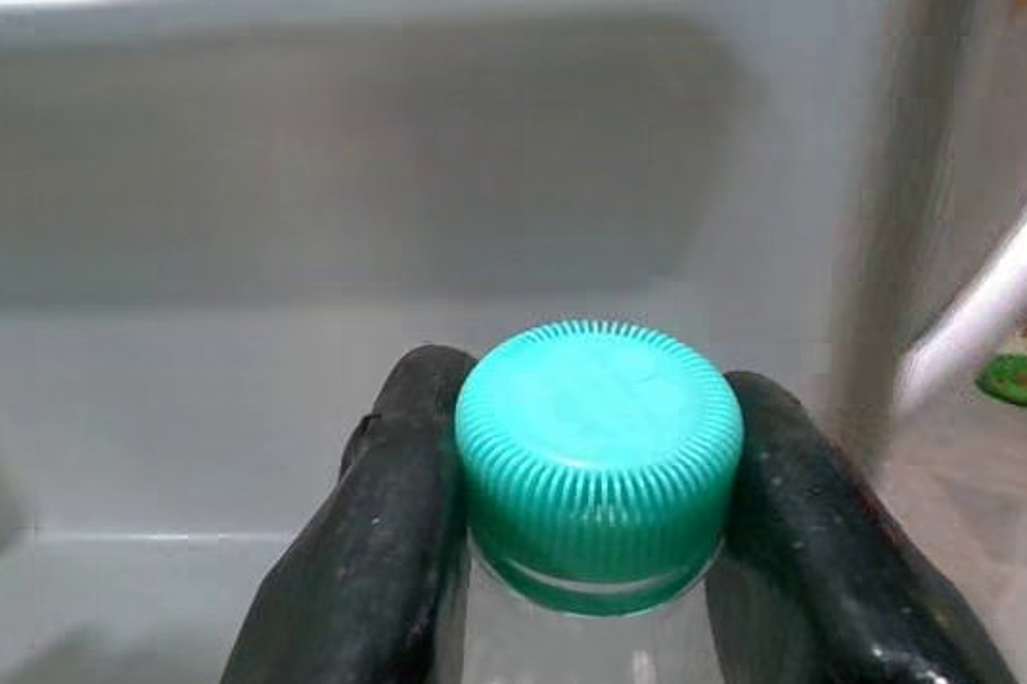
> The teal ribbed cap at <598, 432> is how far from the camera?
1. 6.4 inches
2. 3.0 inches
2. 3.0 inches
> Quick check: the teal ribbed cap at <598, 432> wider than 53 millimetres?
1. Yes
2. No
2. No
